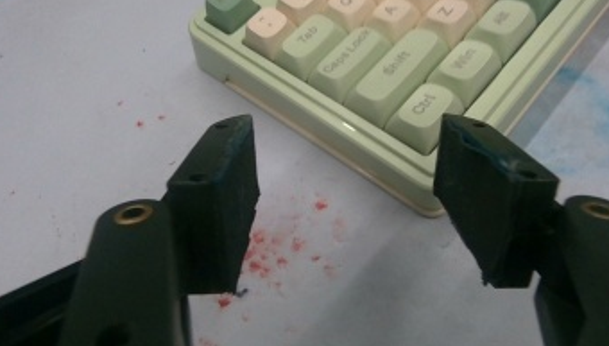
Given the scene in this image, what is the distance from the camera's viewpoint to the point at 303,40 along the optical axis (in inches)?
6.00

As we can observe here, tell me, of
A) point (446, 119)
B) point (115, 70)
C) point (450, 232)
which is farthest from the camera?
point (115, 70)

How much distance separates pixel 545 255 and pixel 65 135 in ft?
0.744

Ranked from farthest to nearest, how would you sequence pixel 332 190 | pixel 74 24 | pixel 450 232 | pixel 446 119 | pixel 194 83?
pixel 74 24, pixel 194 83, pixel 332 190, pixel 450 232, pixel 446 119

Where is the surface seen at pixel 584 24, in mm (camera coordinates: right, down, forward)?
(108, -57, 142)

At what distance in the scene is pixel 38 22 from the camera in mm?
280

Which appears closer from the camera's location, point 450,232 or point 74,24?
point 450,232

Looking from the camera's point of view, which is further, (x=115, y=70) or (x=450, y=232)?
(x=115, y=70)

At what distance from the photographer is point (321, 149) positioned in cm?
16.4

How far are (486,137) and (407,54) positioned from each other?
0.060 metres

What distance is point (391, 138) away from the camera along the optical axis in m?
0.131

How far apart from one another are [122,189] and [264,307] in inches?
3.63

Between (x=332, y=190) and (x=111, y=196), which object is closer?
(x=332, y=190)

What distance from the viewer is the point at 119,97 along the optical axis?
0.711 ft

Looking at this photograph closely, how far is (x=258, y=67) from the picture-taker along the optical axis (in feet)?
0.529

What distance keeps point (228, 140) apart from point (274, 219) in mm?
66

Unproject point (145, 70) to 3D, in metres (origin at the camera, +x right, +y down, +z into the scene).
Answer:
(-0.089, -0.058, 0.222)

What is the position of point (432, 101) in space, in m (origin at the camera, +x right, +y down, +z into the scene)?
(0.043, -0.024, 0.127)

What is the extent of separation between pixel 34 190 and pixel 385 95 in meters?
0.178

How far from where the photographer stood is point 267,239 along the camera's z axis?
151 mm

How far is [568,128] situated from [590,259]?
10.0 cm

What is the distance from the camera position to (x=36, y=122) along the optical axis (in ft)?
0.738

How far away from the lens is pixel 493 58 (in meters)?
0.130
